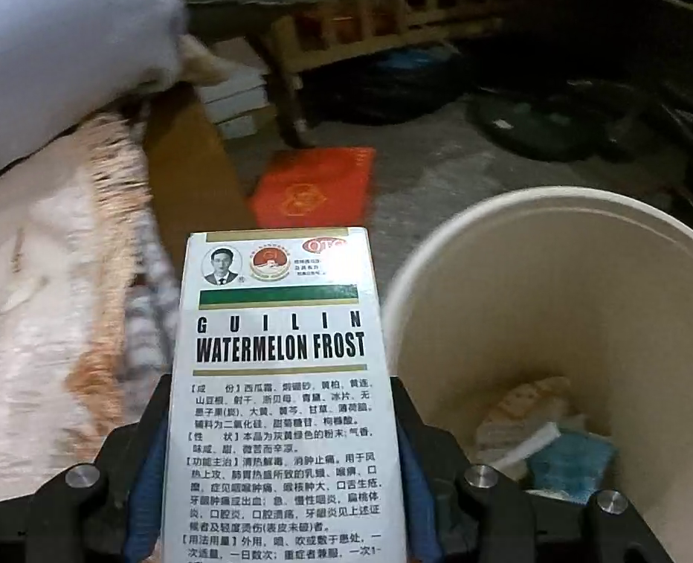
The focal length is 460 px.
**Question:** Measure the straight-line distance from the spot at column 150, row 416 to the spot at column 73, row 137.
(A) 19 centimeters
(B) 37 centimeters
**Answer:** B

**Question:** Can you tell how far the spot at column 364, row 338 is from the camera?
(A) 17 centimeters
(B) 4 centimeters
(C) 11 centimeters
(D) 7 centimeters
**Answer:** C

**Question:** Please compute the straight-line distance between the spot at column 364, row 338 and the spot at column 227, row 102.
(A) 56 centimeters
(B) 15 centimeters
(C) 106 centimeters
(D) 29 centimeters
**Answer:** C

**Question:** Of the two, the spot at column 150, row 416 and the spot at column 190, row 253, which one is farther back?
(A) the spot at column 190, row 253
(B) the spot at column 150, row 416
**Answer:** A

